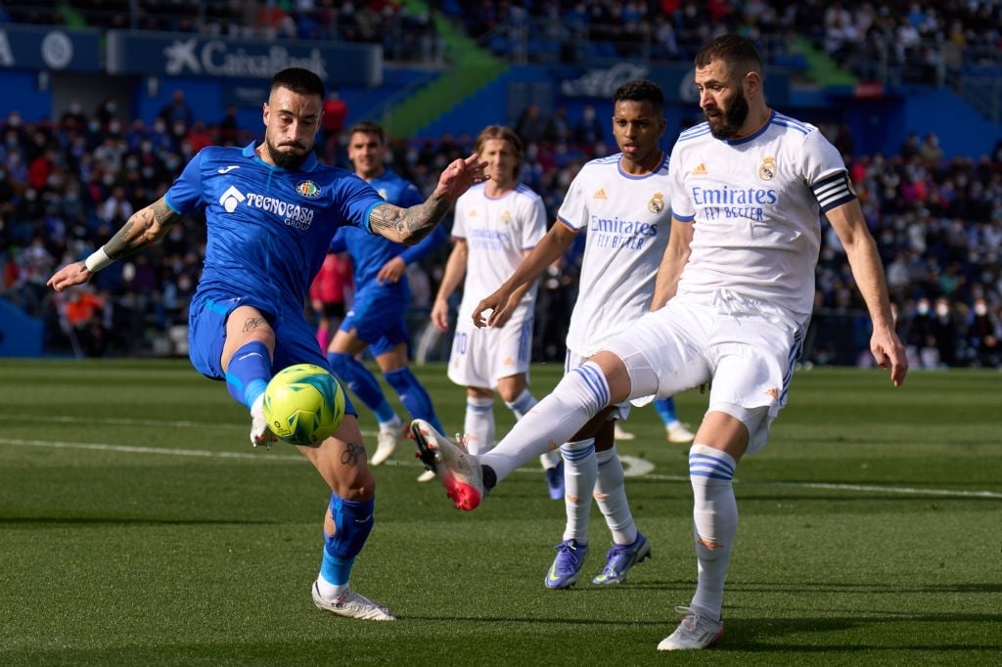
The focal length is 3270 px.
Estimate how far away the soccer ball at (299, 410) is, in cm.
1136.7
